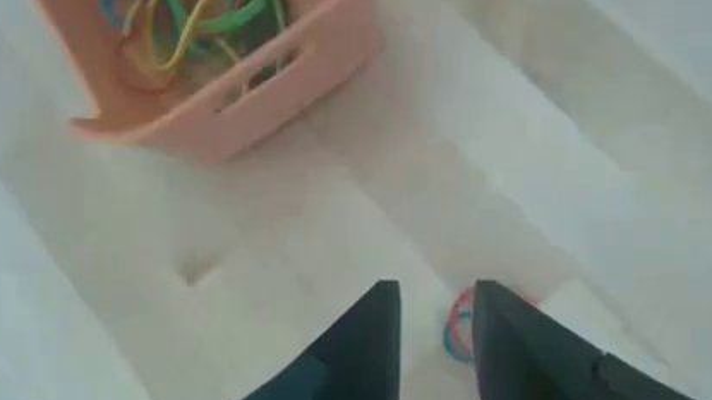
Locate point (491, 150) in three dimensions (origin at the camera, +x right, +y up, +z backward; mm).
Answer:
(63, 23, -257)

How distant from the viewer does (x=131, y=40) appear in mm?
296

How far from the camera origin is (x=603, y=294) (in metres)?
0.232

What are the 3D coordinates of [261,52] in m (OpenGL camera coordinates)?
(-0.033, 0.052, -0.202)

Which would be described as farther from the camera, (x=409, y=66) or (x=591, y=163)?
(x=409, y=66)

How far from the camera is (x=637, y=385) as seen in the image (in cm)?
6.4

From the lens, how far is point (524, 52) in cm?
26.5

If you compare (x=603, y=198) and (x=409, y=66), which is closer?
(x=603, y=198)

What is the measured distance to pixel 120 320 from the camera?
27.6cm

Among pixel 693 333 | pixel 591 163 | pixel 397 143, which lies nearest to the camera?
pixel 693 333

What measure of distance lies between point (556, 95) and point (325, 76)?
107mm

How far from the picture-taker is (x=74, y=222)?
293mm

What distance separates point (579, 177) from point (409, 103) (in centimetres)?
8.6

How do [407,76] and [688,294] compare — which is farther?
[407,76]

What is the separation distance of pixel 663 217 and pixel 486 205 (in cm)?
7.6

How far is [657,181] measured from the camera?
0.782ft

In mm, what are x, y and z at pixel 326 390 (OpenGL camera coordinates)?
(-3, -22, -65)

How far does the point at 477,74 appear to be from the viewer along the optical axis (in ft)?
0.876

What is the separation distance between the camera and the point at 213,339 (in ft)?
0.865

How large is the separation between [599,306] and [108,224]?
0.239 meters

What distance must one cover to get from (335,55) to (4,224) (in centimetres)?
20.1

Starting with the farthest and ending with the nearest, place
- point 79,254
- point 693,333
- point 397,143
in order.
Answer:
point 79,254 → point 397,143 → point 693,333

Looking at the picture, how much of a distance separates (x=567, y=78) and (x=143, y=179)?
215 millimetres
